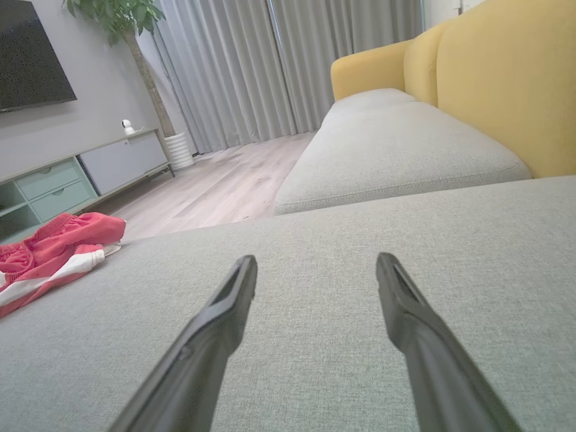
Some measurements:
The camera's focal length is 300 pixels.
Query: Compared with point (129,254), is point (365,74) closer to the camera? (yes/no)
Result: No.
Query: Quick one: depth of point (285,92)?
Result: Around 370.2 centimetres.
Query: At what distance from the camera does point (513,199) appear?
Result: Around 34.1 centimetres.
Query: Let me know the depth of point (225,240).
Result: Around 43.8 centimetres.
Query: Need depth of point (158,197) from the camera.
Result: Around 258.3 centimetres.
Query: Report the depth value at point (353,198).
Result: Around 61.0 centimetres.
